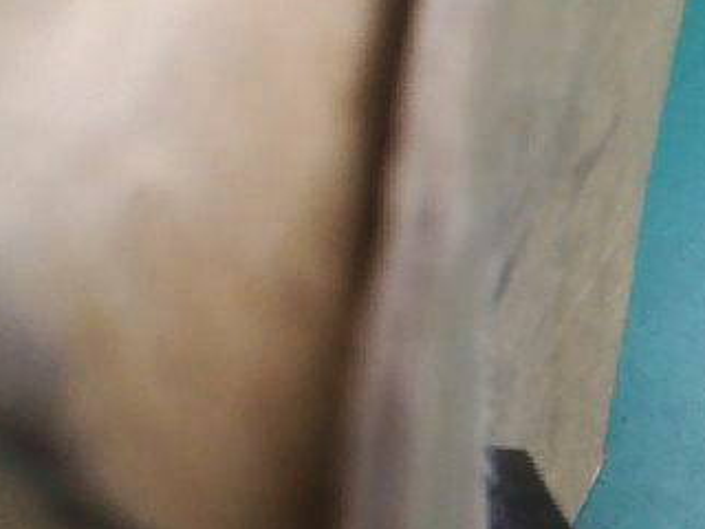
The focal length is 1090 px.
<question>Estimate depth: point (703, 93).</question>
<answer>9.4 in</answer>
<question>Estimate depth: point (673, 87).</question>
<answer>9.5 in</answer>
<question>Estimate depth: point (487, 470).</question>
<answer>4.4 in</answer>
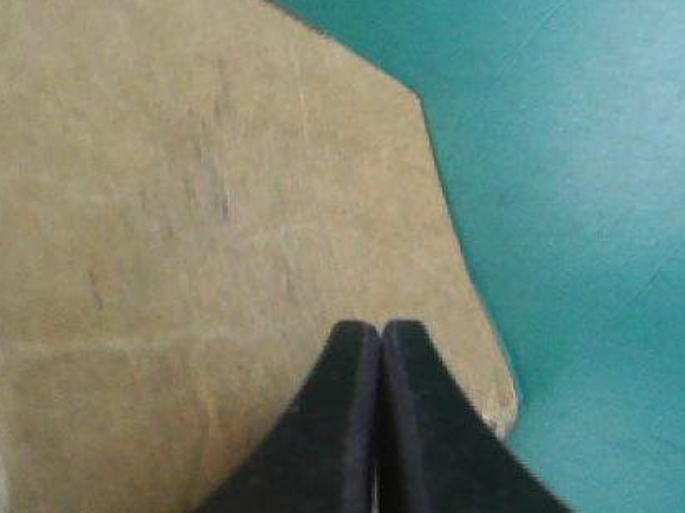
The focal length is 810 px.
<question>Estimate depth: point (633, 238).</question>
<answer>9.0 in</answer>
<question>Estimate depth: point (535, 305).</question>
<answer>9.5 in</answer>
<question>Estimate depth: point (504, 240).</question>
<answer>9.6 in</answer>
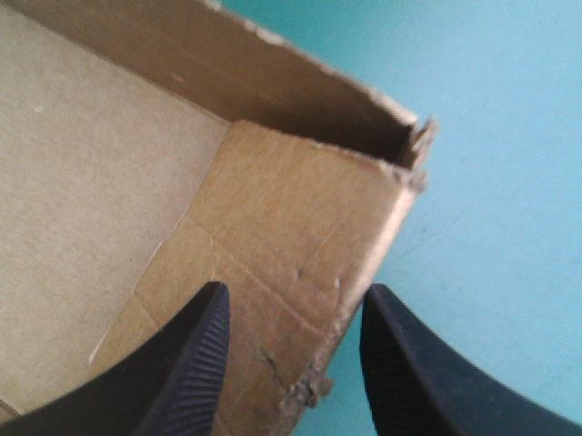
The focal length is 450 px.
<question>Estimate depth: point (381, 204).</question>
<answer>4.5 in</answer>
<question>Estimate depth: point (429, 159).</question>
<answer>9.0 in</answer>
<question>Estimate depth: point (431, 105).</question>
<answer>9.1 in</answer>
